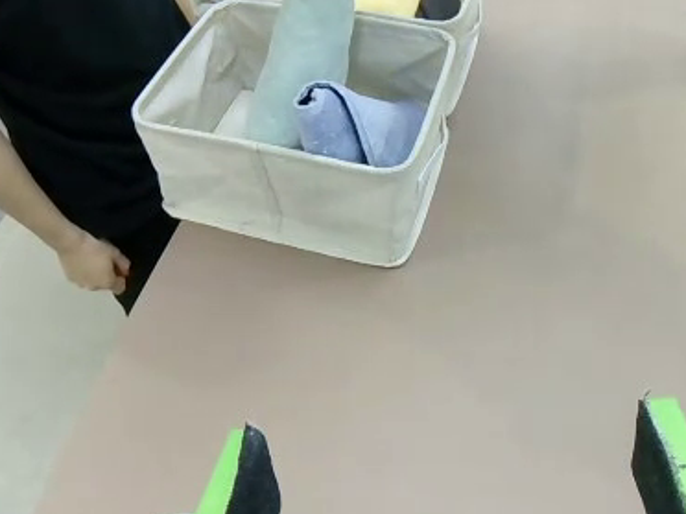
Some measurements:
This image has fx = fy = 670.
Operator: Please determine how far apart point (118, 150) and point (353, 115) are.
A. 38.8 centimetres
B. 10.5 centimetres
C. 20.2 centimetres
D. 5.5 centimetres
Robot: A
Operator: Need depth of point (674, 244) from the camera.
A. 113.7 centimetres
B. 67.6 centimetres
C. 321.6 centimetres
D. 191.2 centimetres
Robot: B
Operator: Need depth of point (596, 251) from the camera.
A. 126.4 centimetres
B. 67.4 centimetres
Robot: B
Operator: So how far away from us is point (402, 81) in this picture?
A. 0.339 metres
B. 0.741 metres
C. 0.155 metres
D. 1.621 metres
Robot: B
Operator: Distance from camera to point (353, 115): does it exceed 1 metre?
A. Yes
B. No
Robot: B
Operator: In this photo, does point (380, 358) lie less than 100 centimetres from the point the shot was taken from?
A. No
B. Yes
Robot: B
